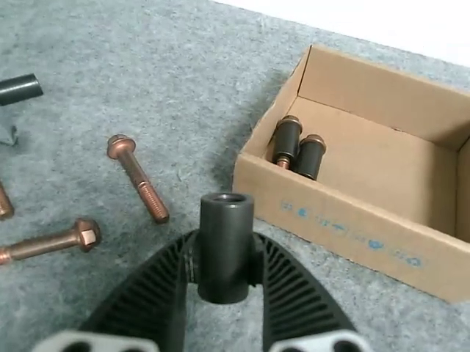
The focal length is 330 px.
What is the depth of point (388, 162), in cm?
26.8
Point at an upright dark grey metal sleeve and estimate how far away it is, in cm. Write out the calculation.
Location: (225, 220)
Edge pixels: (197, 248), (253, 248)
Size in the image = 253 − 197 = 56 px
Real size ≈ 2.0 cm
Depth = focal length × real size / size in the image = 330 × 2.0 / 56 = 11.8 cm
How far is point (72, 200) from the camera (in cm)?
21.3
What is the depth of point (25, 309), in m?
0.169
